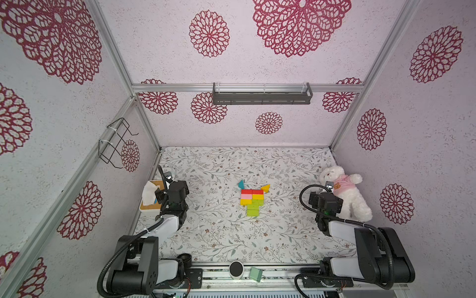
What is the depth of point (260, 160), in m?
1.172
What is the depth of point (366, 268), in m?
0.455
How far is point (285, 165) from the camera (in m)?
1.144
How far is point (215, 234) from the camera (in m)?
0.875
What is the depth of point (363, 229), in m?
0.480
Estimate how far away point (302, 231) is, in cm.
88.6
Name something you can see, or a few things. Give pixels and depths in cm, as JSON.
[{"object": "yellow block", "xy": [243, 202], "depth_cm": 99.0}, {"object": "pink block", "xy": [246, 196], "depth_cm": 99.1}, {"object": "teal triangular block", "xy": [241, 184], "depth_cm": 103.8}, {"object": "green block", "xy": [251, 212], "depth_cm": 95.0}, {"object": "yellow triangular block", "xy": [266, 188], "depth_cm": 102.1}, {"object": "green block near bear", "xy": [260, 202], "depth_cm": 96.5}]
